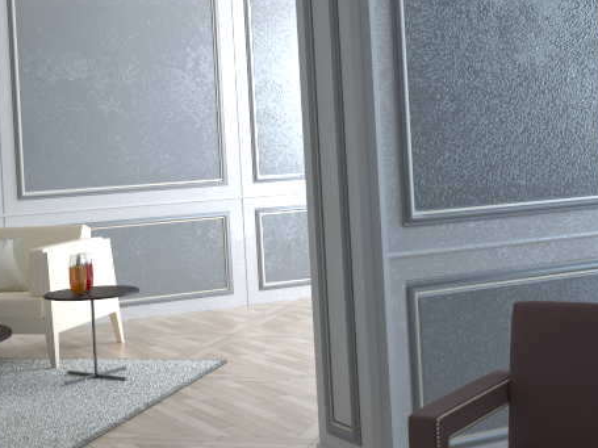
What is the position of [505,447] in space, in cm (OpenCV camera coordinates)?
(61, 66, 353)

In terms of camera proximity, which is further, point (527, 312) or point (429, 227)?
point (429, 227)

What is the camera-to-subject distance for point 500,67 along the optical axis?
347 cm

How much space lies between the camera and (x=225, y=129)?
23.1 ft

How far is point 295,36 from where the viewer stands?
724 centimetres

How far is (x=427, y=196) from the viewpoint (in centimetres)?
336

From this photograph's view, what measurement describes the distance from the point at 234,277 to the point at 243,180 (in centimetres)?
59

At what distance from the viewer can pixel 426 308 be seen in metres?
3.37

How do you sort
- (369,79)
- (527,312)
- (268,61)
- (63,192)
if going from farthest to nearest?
(268,61)
(63,192)
(369,79)
(527,312)

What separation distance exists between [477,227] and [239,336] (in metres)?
2.77

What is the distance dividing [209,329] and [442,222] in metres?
3.13

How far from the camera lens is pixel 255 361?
211 inches

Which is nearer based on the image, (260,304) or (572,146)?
(572,146)

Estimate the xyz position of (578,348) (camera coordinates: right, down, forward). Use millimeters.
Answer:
(584, 258, 2487)

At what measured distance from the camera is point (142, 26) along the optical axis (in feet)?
22.2

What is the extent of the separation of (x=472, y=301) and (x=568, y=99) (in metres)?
0.70

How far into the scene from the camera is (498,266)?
3491 mm

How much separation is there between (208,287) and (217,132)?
0.93 meters

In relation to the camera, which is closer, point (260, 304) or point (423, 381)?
point (423, 381)

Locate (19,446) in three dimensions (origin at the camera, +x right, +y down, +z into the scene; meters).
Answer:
(-0.95, 0.75, 4.00)

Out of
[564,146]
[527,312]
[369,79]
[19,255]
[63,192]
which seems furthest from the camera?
[63,192]

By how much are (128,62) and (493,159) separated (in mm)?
3697

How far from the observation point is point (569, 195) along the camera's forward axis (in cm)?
361
